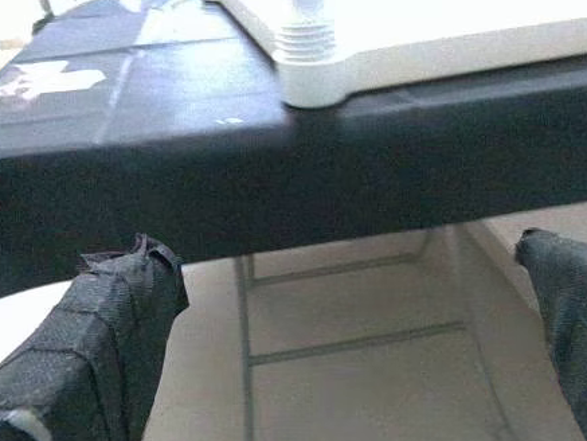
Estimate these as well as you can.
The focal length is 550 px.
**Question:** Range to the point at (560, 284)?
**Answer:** 3.5 inches

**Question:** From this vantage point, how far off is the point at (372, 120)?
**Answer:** 14.4 inches

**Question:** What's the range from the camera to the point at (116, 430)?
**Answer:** 3.0 inches

